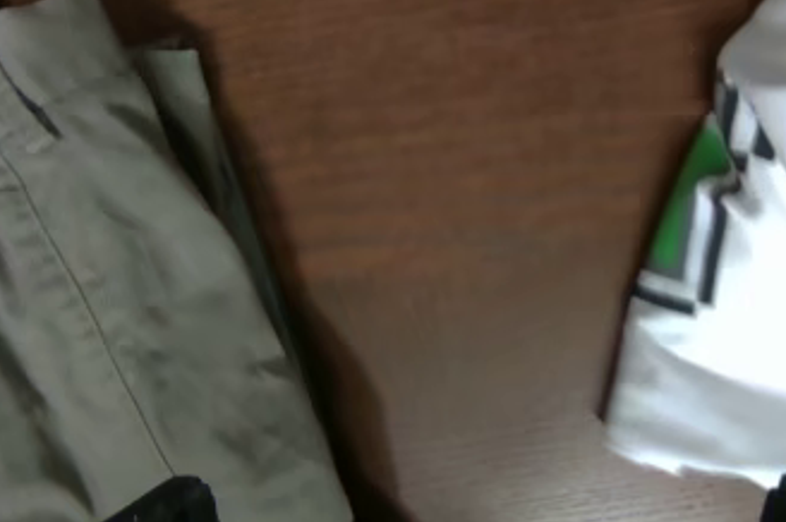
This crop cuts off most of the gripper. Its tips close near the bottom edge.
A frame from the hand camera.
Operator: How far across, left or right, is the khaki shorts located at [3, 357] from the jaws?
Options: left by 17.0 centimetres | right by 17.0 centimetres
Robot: left by 17.0 centimetres
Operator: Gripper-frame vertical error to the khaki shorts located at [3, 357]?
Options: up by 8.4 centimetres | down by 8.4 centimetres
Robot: down by 8.4 centimetres
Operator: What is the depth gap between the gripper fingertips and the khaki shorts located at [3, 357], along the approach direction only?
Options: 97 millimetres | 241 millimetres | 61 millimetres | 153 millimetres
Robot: 153 millimetres
